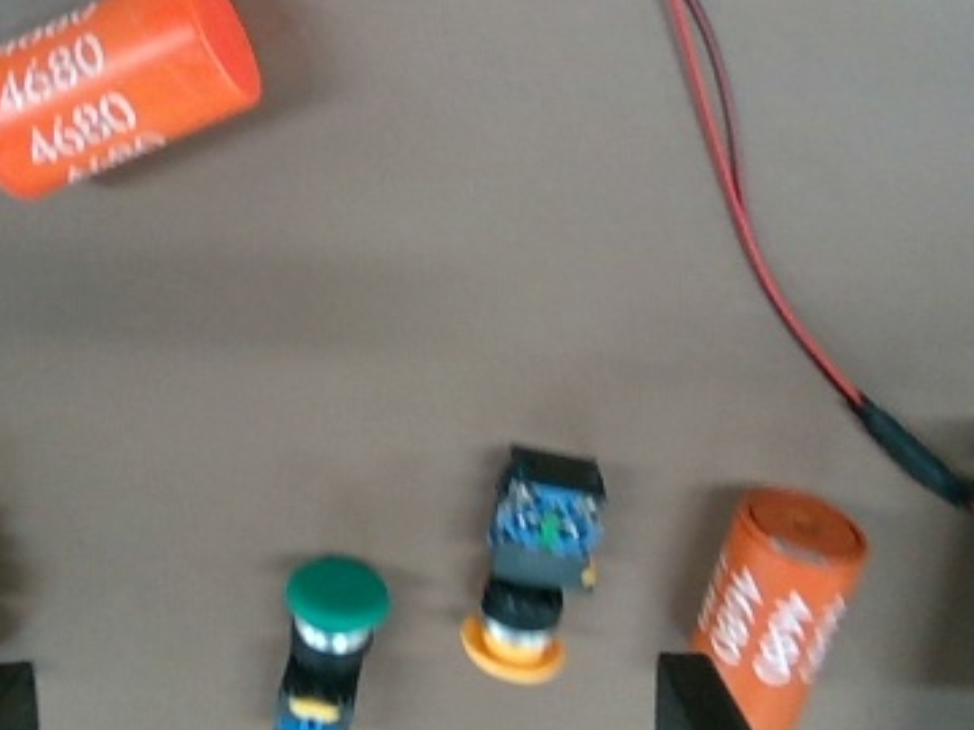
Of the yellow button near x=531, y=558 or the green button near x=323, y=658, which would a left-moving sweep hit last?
the green button

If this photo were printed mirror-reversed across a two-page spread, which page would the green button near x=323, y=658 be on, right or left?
right

